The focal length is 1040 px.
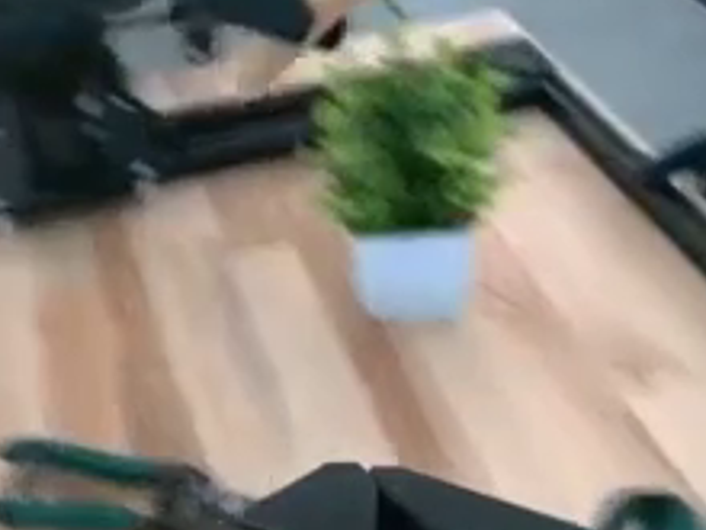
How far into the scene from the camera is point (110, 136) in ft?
2.435

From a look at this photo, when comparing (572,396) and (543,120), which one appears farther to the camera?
(543,120)

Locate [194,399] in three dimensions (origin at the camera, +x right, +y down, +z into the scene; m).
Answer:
(-0.090, 0.076, 0.581)

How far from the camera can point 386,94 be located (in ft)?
1.823

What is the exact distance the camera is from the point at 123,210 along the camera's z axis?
2.426ft

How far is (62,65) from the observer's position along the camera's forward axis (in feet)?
2.293

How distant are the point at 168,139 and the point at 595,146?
12.19 inches

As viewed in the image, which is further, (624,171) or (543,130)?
(543,130)

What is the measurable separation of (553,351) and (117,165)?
1.106ft

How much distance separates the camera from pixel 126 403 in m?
0.580

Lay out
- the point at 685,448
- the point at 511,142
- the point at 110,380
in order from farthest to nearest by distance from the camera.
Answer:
the point at 511,142, the point at 110,380, the point at 685,448

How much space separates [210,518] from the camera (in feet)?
1.661

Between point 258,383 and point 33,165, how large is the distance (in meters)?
0.258

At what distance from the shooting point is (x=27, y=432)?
0.563 m

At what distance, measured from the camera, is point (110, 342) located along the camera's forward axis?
62.2 cm

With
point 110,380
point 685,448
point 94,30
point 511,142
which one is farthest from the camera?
point 511,142

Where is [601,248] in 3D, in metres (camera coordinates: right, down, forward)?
(0.156, -0.009, 0.681)

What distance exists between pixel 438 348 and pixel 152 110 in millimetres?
308

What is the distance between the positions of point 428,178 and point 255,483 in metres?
0.182

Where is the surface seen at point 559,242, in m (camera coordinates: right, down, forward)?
(0.132, -0.013, 0.689)

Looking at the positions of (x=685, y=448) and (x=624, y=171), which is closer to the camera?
(x=685, y=448)

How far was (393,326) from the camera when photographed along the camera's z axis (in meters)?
0.628

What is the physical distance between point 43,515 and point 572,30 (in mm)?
2624
